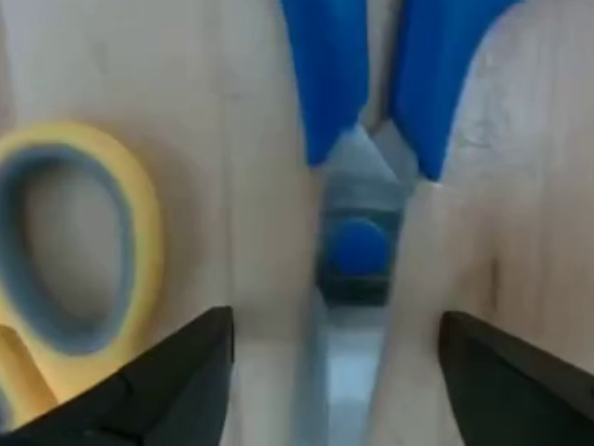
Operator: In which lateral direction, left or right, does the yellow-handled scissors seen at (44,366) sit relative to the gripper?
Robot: left
